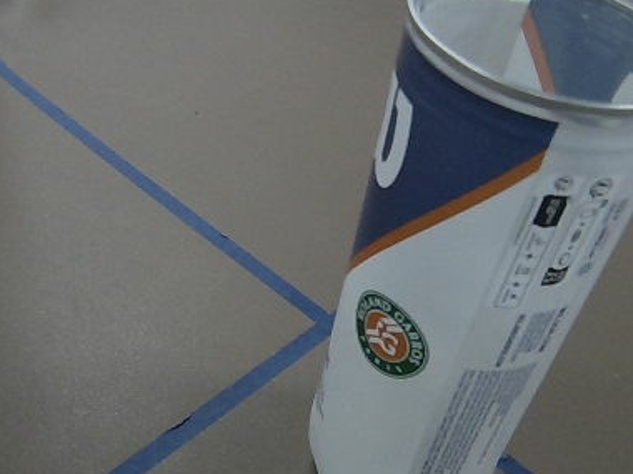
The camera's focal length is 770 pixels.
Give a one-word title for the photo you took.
Canister
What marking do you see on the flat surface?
Blue tape lines meeting at a corner
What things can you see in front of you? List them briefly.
An open cylindrical container and blue tape on a surface
depth check: the spot at (483, 441) vs the can at pixel (487, 273), which is farther
The spot at (483, 441)
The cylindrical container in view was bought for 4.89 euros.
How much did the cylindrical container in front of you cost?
4.89 euros
